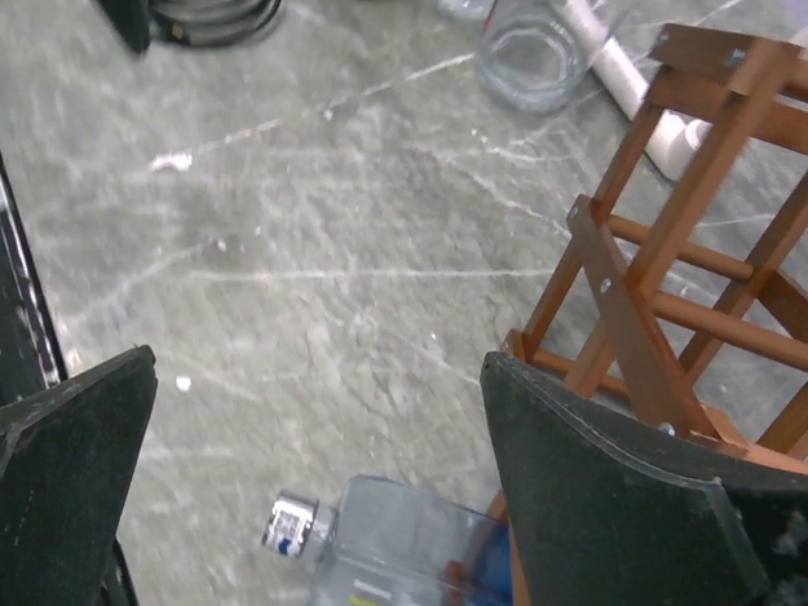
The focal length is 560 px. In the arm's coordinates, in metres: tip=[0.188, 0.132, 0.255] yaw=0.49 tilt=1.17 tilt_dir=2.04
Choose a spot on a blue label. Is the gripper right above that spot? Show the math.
Blue label: at (490, 558)
Where the gripper would land: (312, 428)
Gap right in the picture: about 0.095 m
Gap up in the picture: about -0.072 m
Picture right, in the arm's axes = (cos(yaw), sin(yaw)) = (cos(0.49), sin(0.49)) = (0.882, 0.471)
Picture up, in the arm's axes = (-sin(yaw), cos(yaw)) = (-0.471, 0.882)
Move = gap right * picture right + gap up * picture up = 0.095 * (0.882, 0.471) + (-0.072) * (-0.471, 0.882) = (0.118, -0.019) m
New position = tip + move = (0.188, 0.132) + (0.118, -0.019) = (0.306, 0.113) m
Length of the move = sqrt(0.118^2 + (-0.019)^2) = 0.120 m
Lined up (within 0.02 m)? 0.120 >= 0.02, so no
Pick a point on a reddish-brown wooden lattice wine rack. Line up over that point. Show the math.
Reddish-brown wooden lattice wine rack: at (626, 309)
Where the gripper would land: (312, 428)
Gap right in the picture: about 0.133 m
Gap up in the picture: about 0.038 m
Picture right, in the arm's axes = (cos(yaw), sin(yaw)) = (cos(0.49), sin(0.49)) = (0.882, 0.471)
Picture up, in the arm's axes = (-sin(yaw), cos(yaw)) = (-0.471, 0.882)
Move = gap right * picture right + gap up * picture up = 0.133 * (0.882, 0.471) + 0.038 * (-0.471, 0.882) = (0.099, 0.096) m
New position = tip + move = (0.188, 0.132) + (0.099, 0.096) = (0.287, 0.228) m
Length of the move = sqrt(0.099^2 + 0.096^2) = 0.138 m
Lined up before the move (within 0.02 m)? 0.138 >= 0.02, so no
